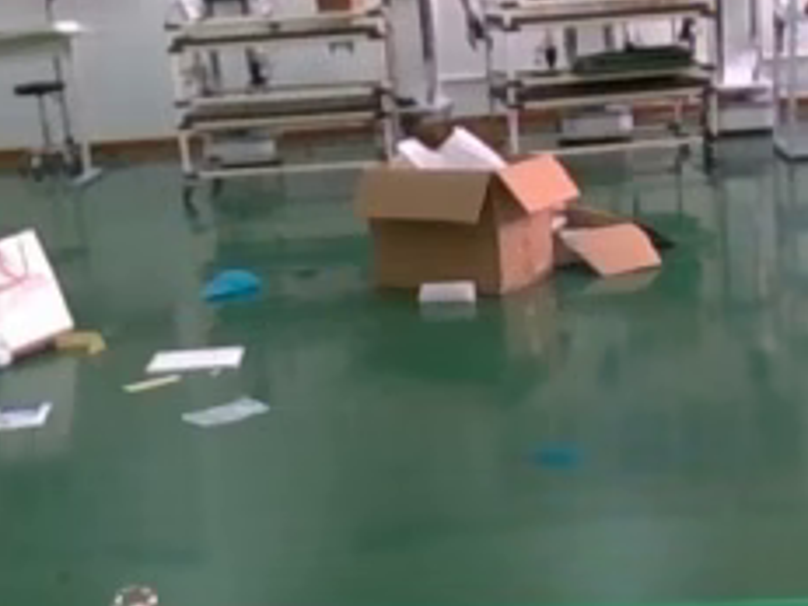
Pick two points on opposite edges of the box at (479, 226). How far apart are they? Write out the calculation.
Real span: about 55.9 cm
Edge pixels: (373, 230), (551, 224)
Apparent span = sqrt((551 - 373)^2 + (230 - 224)^2) = 178 px
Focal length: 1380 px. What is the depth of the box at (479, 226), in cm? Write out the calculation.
Distance = focal length * real span / apparent span = 1380 * 55.9 / 178 = 433.4 cm
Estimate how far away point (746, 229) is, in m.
5.34
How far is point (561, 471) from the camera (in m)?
3.20
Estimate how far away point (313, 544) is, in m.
2.87
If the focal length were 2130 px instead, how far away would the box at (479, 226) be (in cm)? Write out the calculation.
Distance = focal length * real span / apparent span = 2130 * 55.9 / 178 = 668.9 cm
